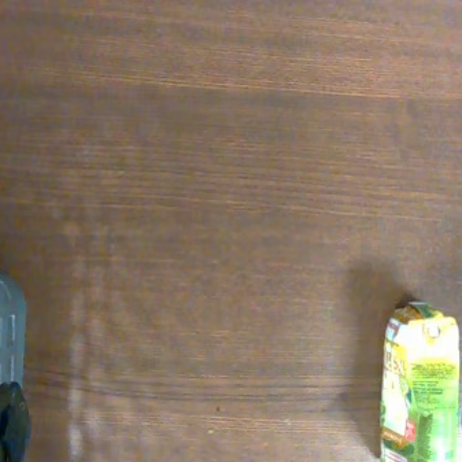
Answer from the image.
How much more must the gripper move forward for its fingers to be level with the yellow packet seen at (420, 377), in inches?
7.0 in.
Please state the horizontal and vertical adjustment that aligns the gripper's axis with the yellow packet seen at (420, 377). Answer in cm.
It's 12.4 cm to the right and 15.6 cm down.
